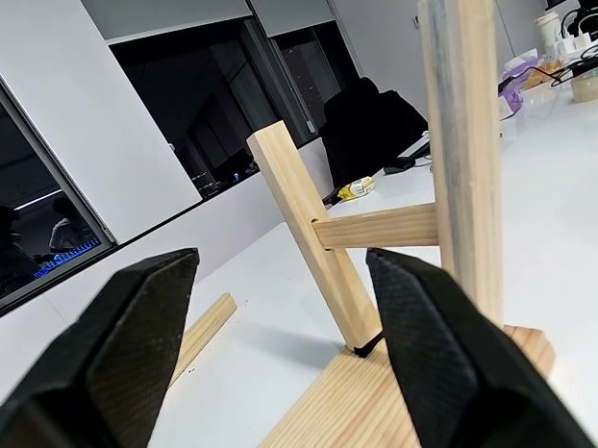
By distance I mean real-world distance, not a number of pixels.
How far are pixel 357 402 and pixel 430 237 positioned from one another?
0.13 meters

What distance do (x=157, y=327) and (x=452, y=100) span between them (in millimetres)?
143

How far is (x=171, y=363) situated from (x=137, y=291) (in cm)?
2.7

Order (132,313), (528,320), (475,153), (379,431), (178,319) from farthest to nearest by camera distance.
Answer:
1. (528,320)
2. (379,431)
3. (475,153)
4. (178,319)
5. (132,313)

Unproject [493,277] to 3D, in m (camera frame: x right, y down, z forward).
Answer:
(0.104, 0.029, 0.158)

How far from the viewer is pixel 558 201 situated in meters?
0.36

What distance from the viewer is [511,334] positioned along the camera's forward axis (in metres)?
0.20

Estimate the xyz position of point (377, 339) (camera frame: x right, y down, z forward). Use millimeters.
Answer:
(69, 102, 254)

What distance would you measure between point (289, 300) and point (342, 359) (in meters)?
0.22

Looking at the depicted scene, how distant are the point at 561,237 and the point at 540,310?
0.353 ft

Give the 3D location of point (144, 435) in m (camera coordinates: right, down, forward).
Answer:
(-0.037, 0.051, 0.066)

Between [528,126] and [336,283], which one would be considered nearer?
[336,283]

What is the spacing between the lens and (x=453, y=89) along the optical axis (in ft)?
0.43

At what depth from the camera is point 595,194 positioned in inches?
12.99

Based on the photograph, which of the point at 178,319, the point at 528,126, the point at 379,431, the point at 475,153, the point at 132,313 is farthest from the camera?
the point at 528,126

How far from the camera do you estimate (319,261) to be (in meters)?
0.25

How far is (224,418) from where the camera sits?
11.73 inches

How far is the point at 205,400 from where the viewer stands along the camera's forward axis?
342 millimetres

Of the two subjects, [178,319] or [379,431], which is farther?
[379,431]

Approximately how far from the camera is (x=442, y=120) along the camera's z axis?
137mm

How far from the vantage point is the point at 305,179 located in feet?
0.87

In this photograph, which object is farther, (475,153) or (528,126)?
(528,126)

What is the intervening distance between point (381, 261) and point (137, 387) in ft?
0.23
